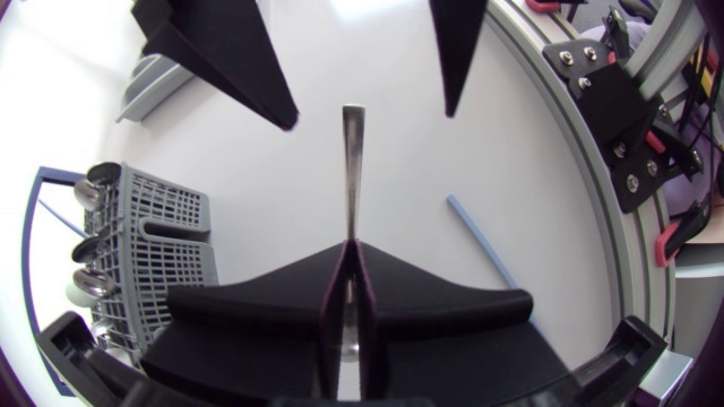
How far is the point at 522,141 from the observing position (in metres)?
0.185

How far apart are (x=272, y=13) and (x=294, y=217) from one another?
1.094ft

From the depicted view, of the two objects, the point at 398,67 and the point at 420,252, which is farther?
the point at 398,67

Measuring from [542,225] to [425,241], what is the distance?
4.00 inches

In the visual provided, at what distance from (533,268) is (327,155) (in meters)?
0.206

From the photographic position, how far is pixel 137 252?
153mm

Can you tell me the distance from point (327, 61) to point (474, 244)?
0.239 m

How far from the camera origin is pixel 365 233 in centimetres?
20.7

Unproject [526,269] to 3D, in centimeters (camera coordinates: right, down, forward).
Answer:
(13.9, 6.8, 16.1)

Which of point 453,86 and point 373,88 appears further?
point 373,88

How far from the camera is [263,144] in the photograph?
261 millimetres

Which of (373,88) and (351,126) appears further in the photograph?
(373,88)

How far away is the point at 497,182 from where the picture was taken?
0.185m

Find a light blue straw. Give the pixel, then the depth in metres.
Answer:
(480, 242), 0.176 metres

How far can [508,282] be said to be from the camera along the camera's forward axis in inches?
6.36

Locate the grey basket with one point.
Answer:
(146,249)

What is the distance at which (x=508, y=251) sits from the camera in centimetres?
17.0

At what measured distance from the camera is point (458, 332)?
37 mm

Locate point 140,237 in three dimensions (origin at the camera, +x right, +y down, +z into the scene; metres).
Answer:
(-0.180, 0.046, 0.161)

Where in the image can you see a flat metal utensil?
[353,170]
